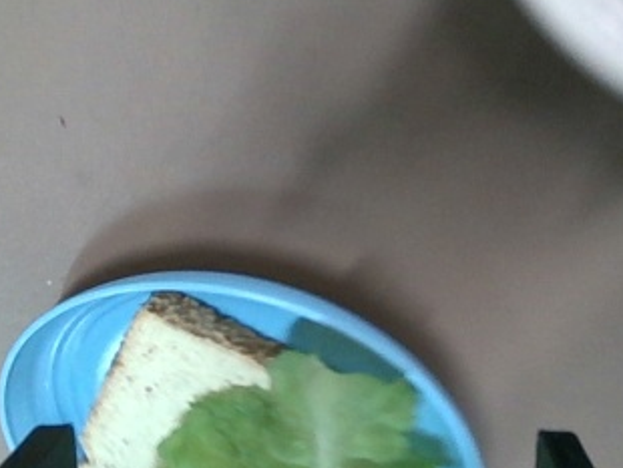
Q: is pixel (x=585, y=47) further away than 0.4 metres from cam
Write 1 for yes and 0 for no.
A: 0
